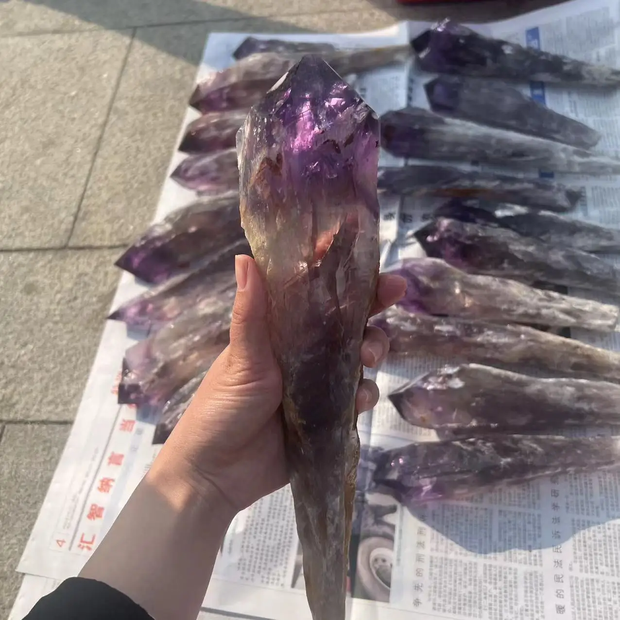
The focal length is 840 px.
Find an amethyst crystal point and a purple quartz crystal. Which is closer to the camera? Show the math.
Amethyst crystal point: pixel (271, 69), depth: about 93.0 cm
Purple quartz crystal: pixel (494, 299), depth: about 77.5 cm
Compare the depths: 77.5 < 93.0
Closer: purple quartz crystal
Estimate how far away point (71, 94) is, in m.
1.027
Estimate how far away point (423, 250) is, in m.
0.826
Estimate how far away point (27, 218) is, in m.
0.927
